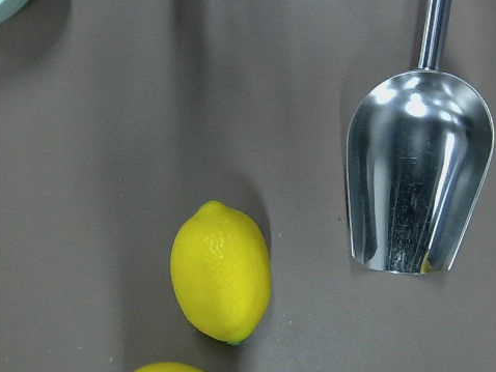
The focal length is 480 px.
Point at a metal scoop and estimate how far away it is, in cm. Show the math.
Position in the image: (421, 132)
Edges: (378, 85), (492, 123)
Span in pixels = sqrt((492 - 378)^2 + (123 - 85)^2) = 120 px
True span: about 7.8 cm
Distance from the camera = focal length * true span / span in pixels = 480 * 7.8 / 120 = 31.2 cm
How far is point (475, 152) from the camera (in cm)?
32.1
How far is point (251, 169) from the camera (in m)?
0.36
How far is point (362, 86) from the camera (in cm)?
35.9
